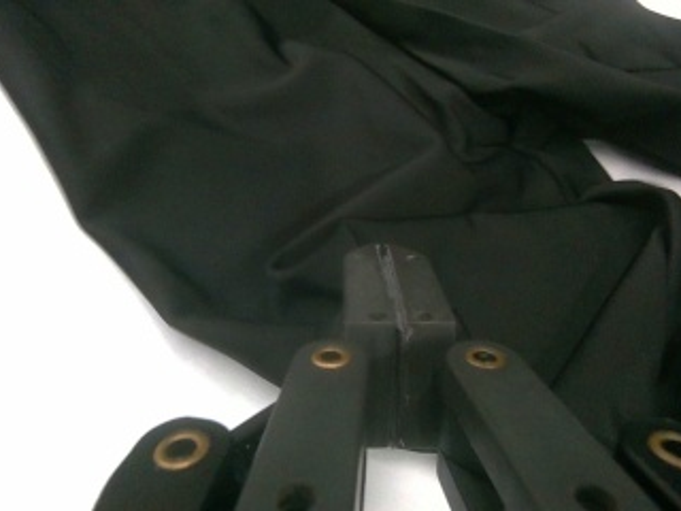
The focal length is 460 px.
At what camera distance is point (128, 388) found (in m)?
0.12

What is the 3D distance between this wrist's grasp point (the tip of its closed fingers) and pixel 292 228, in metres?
0.04

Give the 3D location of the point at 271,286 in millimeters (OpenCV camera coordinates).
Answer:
(-20, 9, 130)

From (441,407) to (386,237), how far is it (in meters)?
0.08

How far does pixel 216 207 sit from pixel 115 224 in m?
0.03

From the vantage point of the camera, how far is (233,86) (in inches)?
6.67

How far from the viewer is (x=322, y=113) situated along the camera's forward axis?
0.558 feet

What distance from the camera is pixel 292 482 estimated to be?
0.161 feet

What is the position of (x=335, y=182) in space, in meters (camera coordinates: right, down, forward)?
(-0.002, -0.025, 0.160)

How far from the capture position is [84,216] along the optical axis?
5.52 inches

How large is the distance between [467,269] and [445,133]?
0.06 metres

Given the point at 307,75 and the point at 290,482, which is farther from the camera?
the point at 307,75

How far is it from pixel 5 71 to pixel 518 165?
0.19 metres

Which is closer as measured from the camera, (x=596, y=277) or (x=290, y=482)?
(x=290, y=482)

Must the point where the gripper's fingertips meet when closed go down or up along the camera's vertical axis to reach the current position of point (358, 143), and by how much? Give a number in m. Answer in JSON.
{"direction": "up", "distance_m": 0.048}

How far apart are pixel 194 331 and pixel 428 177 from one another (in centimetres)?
9.7

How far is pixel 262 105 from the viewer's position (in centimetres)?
16.7

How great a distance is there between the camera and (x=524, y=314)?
0.14 meters

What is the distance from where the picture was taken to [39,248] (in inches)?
5.30

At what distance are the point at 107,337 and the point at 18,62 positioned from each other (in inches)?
4.00

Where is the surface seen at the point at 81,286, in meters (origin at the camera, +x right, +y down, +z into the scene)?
(-0.075, 0.009, 0.132)

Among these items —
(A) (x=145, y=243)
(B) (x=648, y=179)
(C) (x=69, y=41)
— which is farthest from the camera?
(B) (x=648, y=179)

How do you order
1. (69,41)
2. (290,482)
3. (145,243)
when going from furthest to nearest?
(69,41), (145,243), (290,482)

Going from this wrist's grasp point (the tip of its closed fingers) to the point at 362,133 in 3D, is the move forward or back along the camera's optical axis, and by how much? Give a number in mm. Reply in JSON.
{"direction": "forward", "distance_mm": 55}

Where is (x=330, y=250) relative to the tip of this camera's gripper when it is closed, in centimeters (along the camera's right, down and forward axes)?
(-1.2, -0.9, 2.9)

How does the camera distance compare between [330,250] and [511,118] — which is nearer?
[330,250]

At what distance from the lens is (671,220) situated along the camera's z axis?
18.0cm
